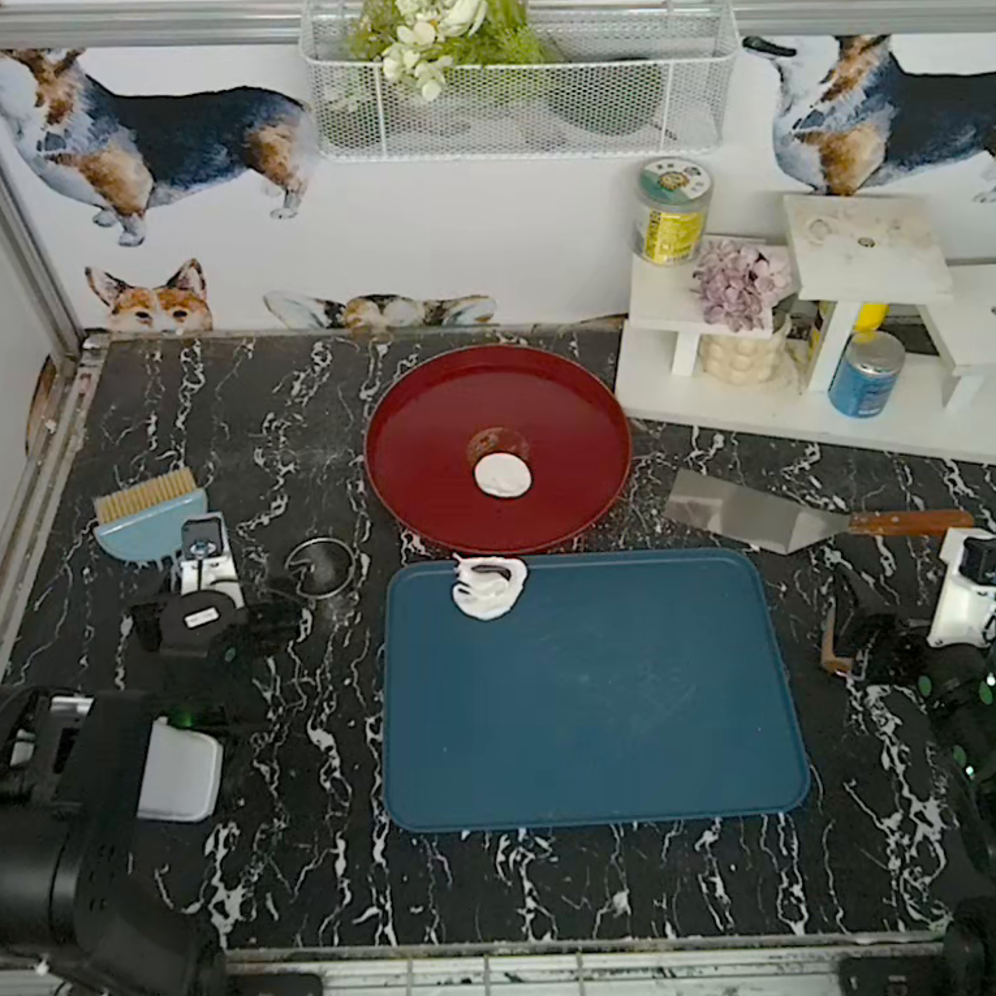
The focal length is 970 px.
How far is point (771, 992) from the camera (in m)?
0.773
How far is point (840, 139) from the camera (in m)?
1.085
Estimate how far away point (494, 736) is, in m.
0.901
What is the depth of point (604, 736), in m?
0.901
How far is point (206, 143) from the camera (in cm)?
106.4
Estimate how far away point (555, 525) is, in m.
1.018
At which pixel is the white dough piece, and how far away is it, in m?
(486, 587), 0.983 m
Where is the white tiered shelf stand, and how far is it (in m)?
(859, 328), 1.082 m
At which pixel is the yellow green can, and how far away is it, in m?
(672, 197), 1.032 m
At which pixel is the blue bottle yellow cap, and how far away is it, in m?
(866, 374), 1.082 m
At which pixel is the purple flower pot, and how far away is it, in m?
(746, 292), 0.966 m
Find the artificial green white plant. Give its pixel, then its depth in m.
(440, 7), 0.801 m
